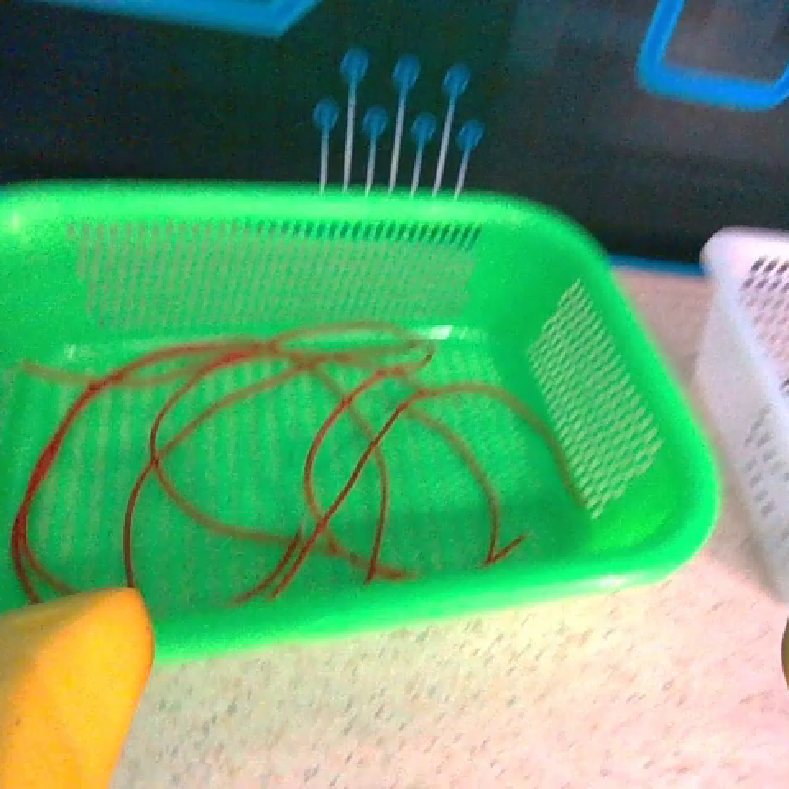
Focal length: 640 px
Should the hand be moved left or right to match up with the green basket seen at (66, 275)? Left.
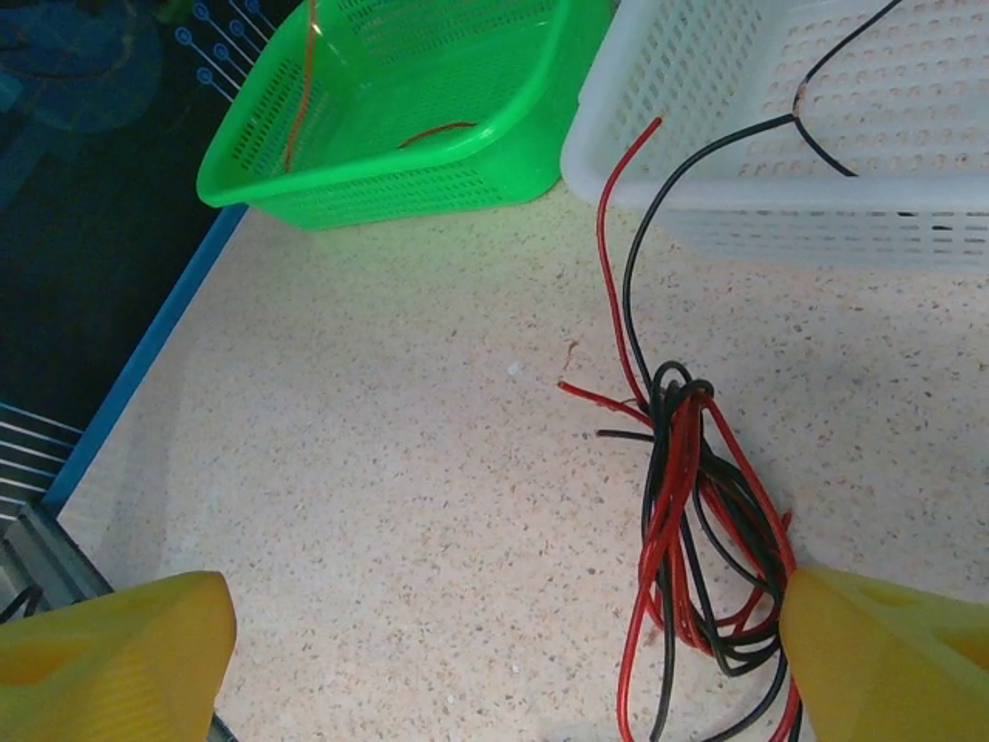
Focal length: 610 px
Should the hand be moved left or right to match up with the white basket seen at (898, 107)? Right.
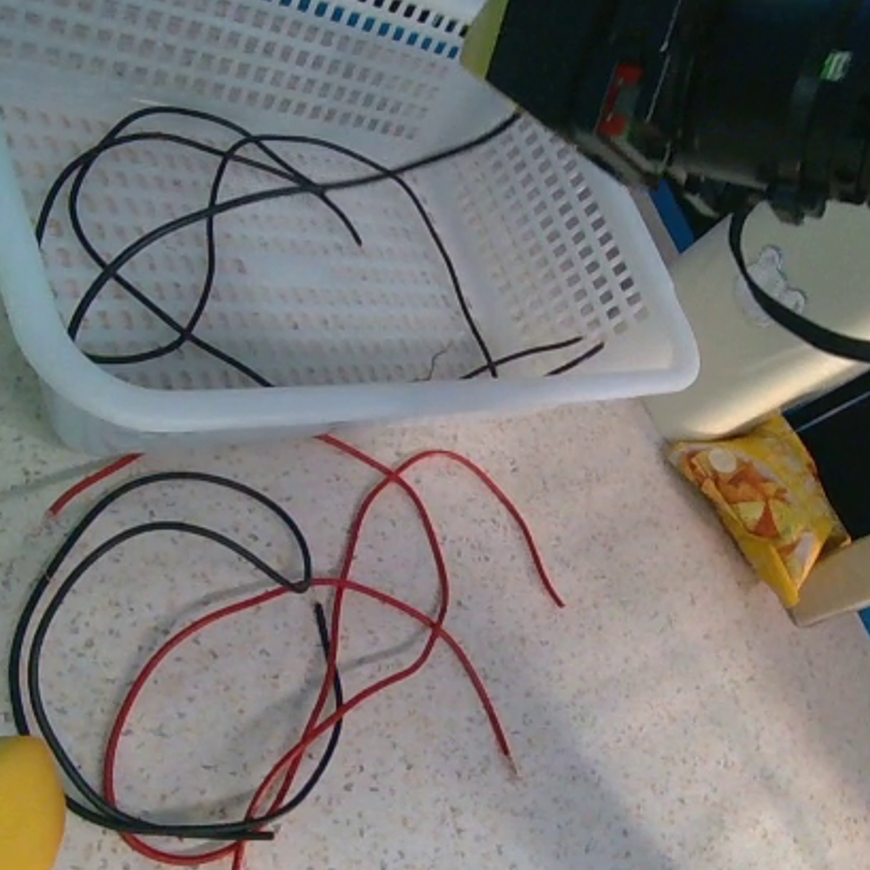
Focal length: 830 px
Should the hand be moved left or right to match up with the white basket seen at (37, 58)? Left.
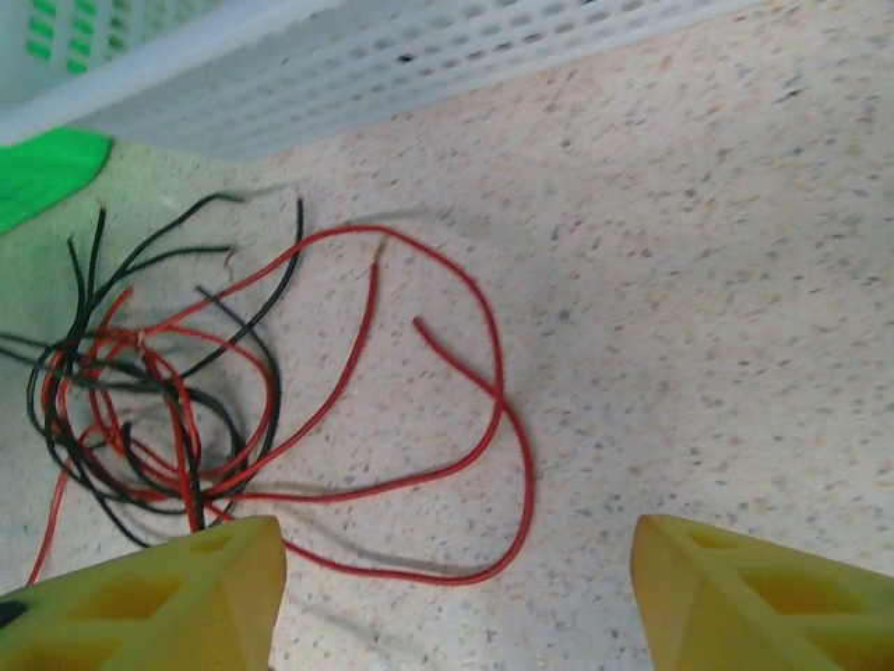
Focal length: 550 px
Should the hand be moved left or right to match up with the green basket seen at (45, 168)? Left.
